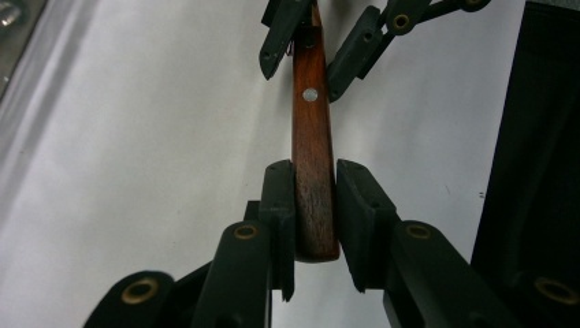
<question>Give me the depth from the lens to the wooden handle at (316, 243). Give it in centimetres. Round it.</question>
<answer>Around 9 cm.</answer>
